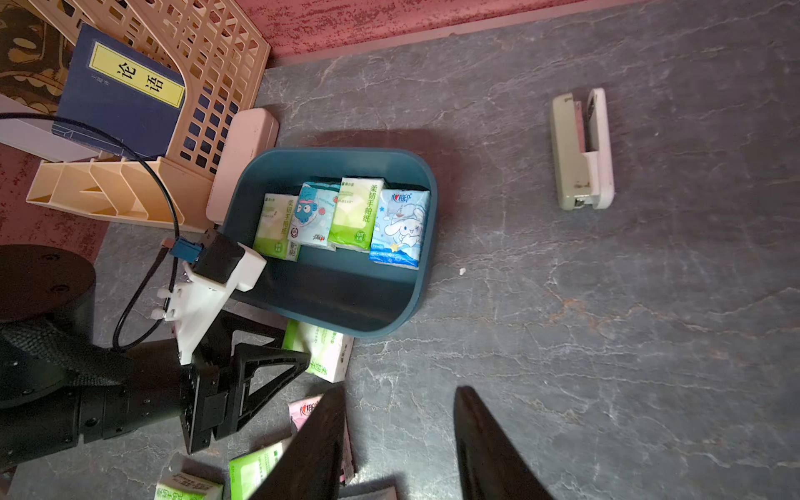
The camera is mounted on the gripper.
To wedge a folded napkin into the gap between the beige stapler near (582, 148) and the green packet near (321, 353), which side of the beige stapler near (582, 148) should it go against, from the camera's view: left or right?
[1] right
[2] left
2
If the beige stapler near (582, 148) were exchanged with the green packet near (321, 353), would the beige stapler near (582, 148) have to travel leftward in the camera's view?
[1] no
[2] yes
2
When a scanner sweeps this picture from top to bottom, does it reach the green packet near (321, 353) later than the beige stapler near (582, 148)?
[1] no
[2] yes
2
If the photo were a map with north at the top, would the green packet near (321, 353) be north of the beige stapler near (582, 148)?
[1] yes
[2] no
2
